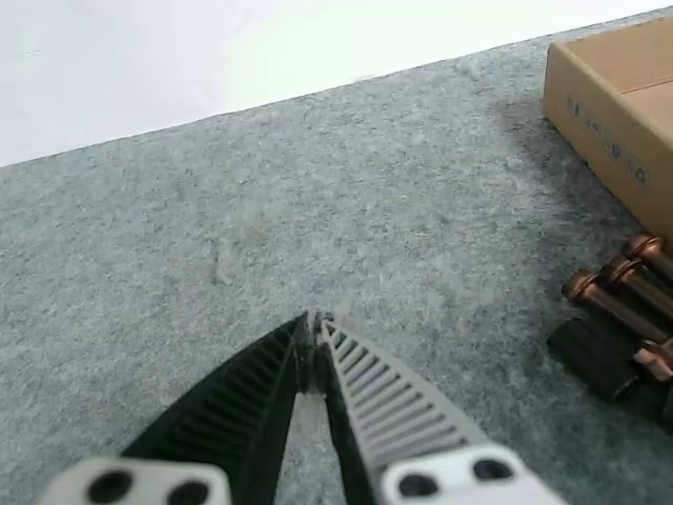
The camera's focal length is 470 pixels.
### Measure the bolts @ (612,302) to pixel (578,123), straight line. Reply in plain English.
Measured point to point, the bolts @ (612,302) and pixel (578,123) are 13.2 cm apart.

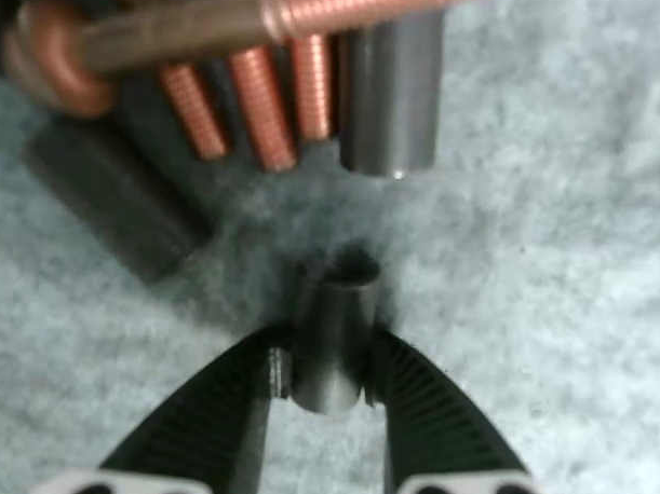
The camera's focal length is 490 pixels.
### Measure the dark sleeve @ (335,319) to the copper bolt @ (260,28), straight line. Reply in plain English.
Measured point to point, the dark sleeve @ (335,319) and the copper bolt @ (260,28) are 5.9 cm apart.

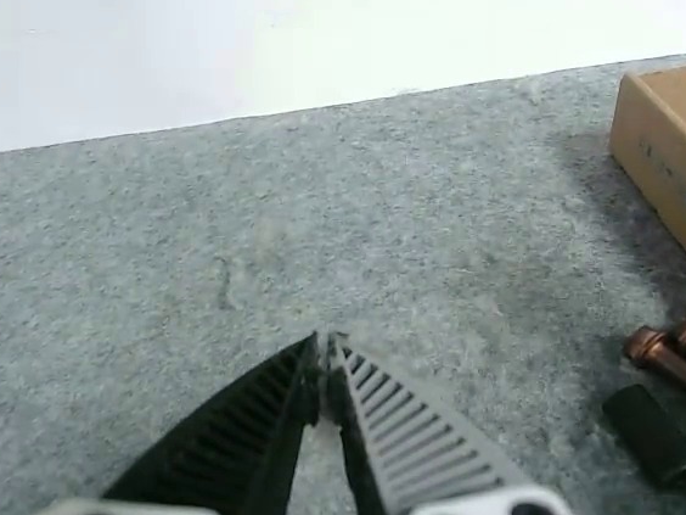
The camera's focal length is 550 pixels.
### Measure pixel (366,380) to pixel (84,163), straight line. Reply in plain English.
Measured point to point, pixel (366,380) and pixel (84,163) are 41.4 cm apart.

